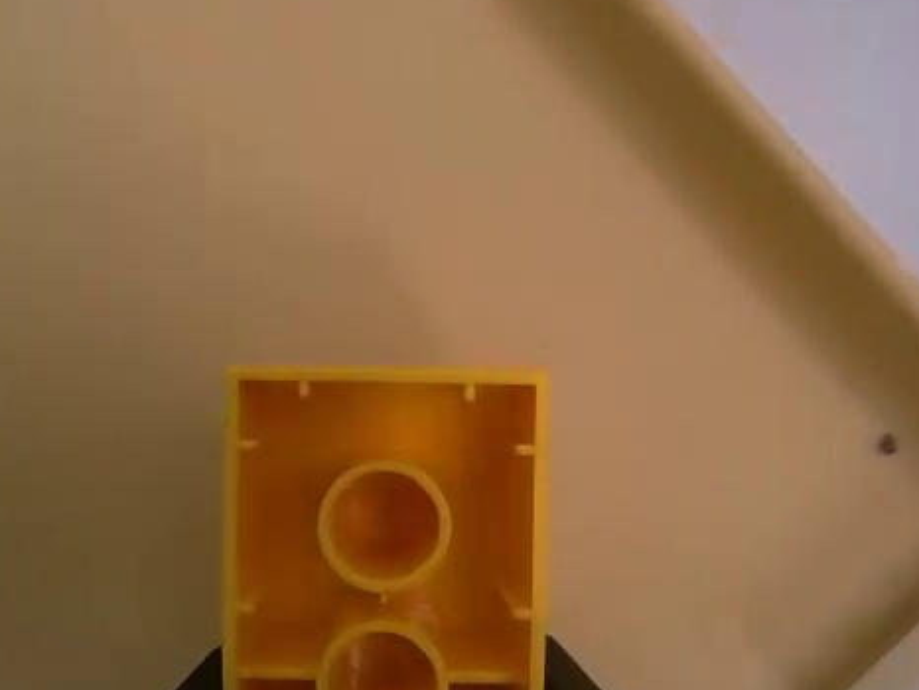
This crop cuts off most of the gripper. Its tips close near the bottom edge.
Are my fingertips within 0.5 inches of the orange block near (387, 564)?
no
